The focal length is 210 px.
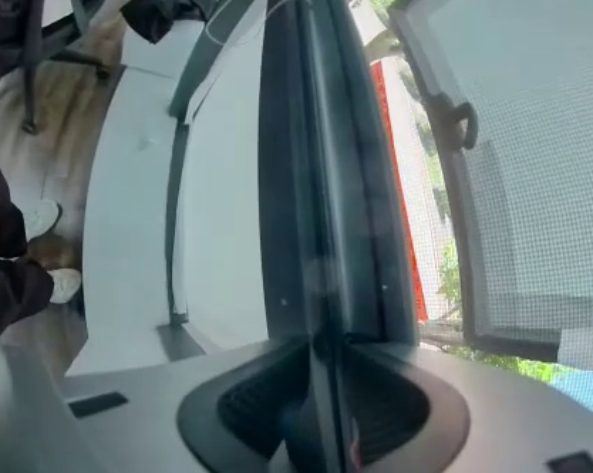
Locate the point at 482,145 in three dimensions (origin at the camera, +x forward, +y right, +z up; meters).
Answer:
(0.259, 0.304, 0.152)

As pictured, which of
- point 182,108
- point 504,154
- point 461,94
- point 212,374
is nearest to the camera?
point 212,374

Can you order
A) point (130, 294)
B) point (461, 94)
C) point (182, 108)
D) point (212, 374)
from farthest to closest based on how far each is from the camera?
point (182, 108) > point (130, 294) > point (461, 94) > point (212, 374)

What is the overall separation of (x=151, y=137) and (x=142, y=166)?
134 mm

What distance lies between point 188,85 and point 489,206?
3.311 ft

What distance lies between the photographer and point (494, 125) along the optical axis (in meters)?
0.234

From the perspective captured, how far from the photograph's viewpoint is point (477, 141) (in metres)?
0.267

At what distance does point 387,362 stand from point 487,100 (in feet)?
1.392

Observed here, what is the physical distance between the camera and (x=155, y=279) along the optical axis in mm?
739

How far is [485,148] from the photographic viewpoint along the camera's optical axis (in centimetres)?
25.5

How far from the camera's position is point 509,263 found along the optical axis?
233 mm

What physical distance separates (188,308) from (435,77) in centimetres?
101.8

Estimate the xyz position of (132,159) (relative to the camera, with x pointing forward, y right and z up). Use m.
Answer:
(0.728, -0.649, 0.292)

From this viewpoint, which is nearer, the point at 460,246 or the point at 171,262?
the point at 460,246

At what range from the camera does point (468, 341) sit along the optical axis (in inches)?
10.71

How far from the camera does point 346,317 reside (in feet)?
0.332

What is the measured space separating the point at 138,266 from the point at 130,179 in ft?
1.073

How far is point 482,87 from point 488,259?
0.298 meters

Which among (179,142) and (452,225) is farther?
(179,142)

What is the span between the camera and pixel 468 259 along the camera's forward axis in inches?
10.95

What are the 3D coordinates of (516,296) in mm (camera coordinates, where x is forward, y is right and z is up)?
(220, 329, -95)

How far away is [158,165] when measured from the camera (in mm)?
782

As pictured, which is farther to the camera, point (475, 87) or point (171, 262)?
point (171, 262)
